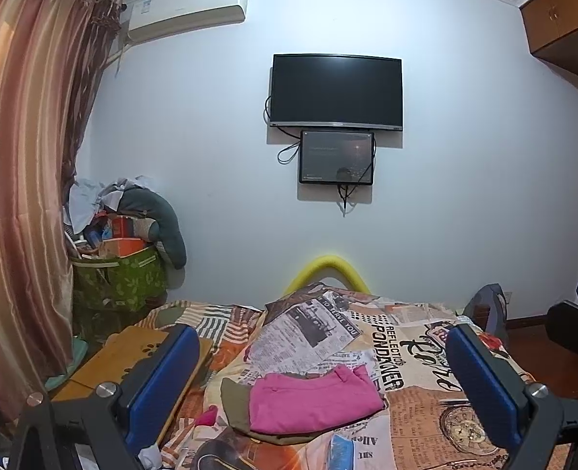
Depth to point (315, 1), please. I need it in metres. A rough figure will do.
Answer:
Approximately 1.5 m.
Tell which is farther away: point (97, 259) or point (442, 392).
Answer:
Point (97, 259).
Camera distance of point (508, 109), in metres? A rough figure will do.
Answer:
Approximately 1.4 m.
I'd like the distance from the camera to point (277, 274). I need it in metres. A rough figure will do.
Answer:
Approximately 1.8 m.
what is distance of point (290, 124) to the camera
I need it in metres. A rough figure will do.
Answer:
Approximately 1.5 m.
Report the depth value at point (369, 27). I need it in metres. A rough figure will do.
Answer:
Approximately 1.5 m.
